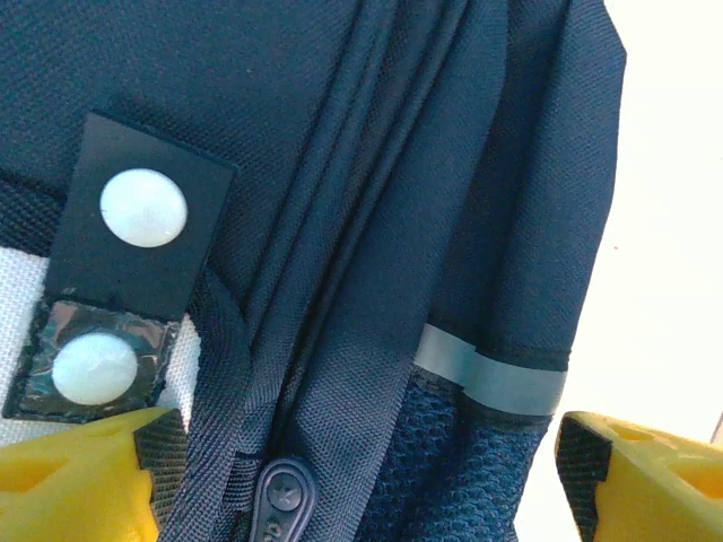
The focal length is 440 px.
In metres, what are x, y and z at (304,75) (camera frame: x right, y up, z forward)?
(-0.013, 0.046, 0.102)

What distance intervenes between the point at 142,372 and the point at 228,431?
0.023 m

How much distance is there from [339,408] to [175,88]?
81 millimetres

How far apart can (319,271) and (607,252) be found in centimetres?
11.0

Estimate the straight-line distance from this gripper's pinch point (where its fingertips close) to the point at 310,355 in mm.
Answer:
25

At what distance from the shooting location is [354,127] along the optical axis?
0.106 metres

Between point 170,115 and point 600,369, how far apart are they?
160mm

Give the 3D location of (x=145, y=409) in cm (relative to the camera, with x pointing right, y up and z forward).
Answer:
(-4.3, -2.8, 8.8)

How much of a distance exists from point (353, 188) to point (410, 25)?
0.142 ft

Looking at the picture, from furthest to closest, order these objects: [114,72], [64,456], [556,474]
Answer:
[556,474] → [114,72] → [64,456]

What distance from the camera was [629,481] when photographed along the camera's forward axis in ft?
0.224

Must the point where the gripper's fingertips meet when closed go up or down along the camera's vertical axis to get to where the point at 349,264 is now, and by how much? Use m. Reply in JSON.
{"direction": "up", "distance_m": 0.036}

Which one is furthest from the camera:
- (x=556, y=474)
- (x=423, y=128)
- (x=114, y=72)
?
(x=556, y=474)

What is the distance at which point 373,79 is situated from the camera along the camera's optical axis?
107 mm

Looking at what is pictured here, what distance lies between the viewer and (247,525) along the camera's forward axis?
4.05 inches

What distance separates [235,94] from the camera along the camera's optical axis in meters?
0.098

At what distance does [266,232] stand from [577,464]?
0.266 feet

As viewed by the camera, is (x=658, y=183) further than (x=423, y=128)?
Yes

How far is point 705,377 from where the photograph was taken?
6.92 inches

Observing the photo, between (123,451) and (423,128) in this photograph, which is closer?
(123,451)

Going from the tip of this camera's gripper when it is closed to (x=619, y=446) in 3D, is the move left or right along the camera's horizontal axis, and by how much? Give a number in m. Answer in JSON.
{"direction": "right", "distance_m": 0.042}

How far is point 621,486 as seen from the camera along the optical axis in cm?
7.0

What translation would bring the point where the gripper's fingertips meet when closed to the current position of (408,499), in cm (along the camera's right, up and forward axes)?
(1.0, -2.2, 1.5)

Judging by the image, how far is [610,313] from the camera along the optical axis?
159 mm

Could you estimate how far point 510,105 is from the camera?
4.53 inches

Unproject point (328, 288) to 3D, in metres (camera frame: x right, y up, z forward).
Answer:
(-0.008, -0.005, 0.110)

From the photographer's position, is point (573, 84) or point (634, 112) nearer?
point (573, 84)
